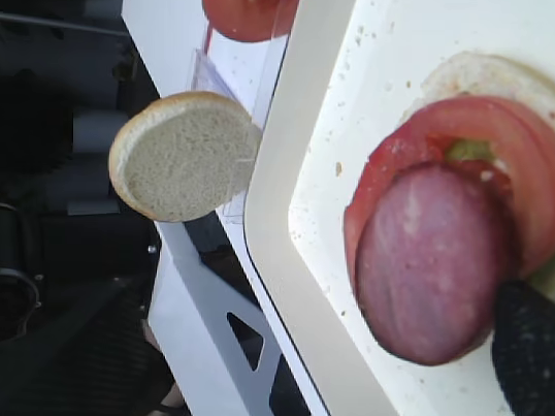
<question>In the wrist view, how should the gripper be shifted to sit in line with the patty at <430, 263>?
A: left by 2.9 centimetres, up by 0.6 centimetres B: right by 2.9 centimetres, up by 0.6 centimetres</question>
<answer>B: right by 2.9 centimetres, up by 0.6 centimetres</answer>
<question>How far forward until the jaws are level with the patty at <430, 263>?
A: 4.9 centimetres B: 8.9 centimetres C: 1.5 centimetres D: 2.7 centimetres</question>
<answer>C: 1.5 centimetres</answer>
